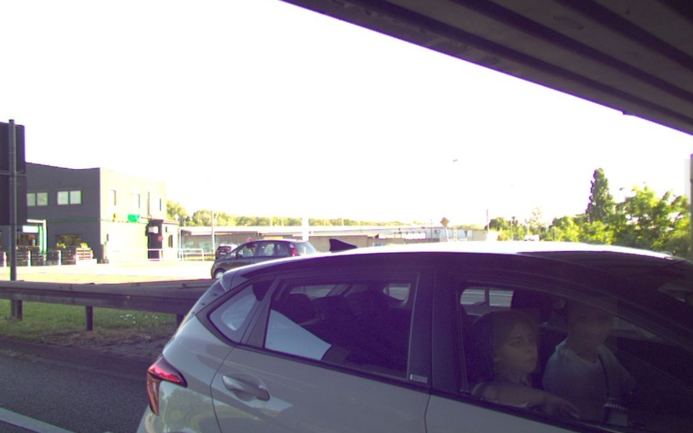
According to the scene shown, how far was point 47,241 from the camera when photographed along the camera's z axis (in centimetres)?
4717

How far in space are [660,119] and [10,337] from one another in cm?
1813

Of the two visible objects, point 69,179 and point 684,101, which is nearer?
point 684,101

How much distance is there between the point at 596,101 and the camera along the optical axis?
53.3 feet

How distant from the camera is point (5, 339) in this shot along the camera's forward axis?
8.30 m

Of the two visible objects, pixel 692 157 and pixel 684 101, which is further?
pixel 692 157

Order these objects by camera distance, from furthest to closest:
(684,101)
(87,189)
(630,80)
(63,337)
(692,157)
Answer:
(87,189) → (692,157) → (684,101) → (630,80) → (63,337)

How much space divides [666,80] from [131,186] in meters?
43.2

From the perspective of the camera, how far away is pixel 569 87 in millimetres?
14954

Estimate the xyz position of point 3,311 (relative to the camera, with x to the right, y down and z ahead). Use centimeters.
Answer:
(-698, 187, 1186)

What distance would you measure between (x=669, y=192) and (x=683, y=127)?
33800 millimetres

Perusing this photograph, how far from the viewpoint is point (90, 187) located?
46450 millimetres

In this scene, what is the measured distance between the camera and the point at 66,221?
1835 inches

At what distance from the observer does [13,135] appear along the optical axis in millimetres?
10631

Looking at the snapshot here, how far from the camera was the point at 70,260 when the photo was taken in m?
46.7

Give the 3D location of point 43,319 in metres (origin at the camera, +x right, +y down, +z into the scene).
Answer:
(-5.58, 1.84, 10.80)

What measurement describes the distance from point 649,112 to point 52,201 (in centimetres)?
4315

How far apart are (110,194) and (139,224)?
15.4 ft

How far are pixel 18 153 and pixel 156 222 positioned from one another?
144 ft

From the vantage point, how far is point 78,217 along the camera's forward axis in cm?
4652

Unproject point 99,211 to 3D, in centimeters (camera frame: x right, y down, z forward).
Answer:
(-1935, -34, 4635)

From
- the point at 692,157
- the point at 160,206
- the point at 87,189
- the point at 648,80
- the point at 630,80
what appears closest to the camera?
the point at 630,80

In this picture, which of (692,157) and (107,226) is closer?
(692,157)
